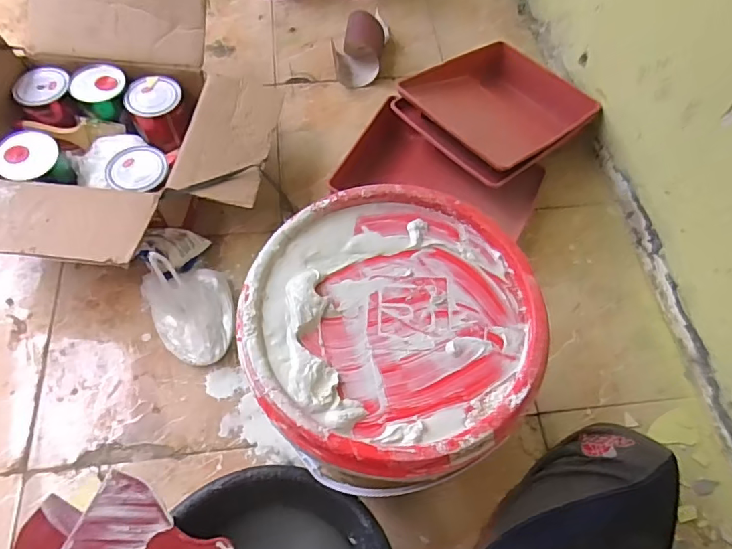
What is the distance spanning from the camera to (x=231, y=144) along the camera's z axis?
903mm

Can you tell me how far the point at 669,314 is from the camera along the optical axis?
0.92 meters

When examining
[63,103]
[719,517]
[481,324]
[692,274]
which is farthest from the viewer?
[63,103]

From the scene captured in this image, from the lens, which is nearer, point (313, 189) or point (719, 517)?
point (719, 517)

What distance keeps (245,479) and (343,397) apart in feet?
0.72

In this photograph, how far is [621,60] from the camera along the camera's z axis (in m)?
1.01

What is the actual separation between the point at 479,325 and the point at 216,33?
3.638 ft

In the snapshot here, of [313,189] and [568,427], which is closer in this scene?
[568,427]

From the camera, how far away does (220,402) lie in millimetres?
827

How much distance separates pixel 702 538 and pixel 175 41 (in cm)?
121.2

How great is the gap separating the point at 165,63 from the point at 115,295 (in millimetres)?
450

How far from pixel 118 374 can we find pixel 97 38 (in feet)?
2.11

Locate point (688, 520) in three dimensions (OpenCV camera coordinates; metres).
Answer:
(0.482, 0.369, 0.758)

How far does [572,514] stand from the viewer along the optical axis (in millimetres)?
470

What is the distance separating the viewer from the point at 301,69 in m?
1.23

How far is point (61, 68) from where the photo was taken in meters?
0.99

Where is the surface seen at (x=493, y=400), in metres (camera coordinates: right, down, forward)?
(0.121, 0.119, 0.479)

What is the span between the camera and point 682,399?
84.1cm

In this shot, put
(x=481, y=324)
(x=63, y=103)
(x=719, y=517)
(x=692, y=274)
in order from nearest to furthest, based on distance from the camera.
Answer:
1. (x=481, y=324)
2. (x=719, y=517)
3. (x=692, y=274)
4. (x=63, y=103)

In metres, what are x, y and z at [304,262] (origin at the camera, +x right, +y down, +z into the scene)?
(-0.066, -0.013, 0.545)

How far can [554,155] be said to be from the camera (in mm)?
1160

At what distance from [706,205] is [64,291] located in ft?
3.62

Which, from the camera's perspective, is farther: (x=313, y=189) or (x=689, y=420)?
(x=313, y=189)
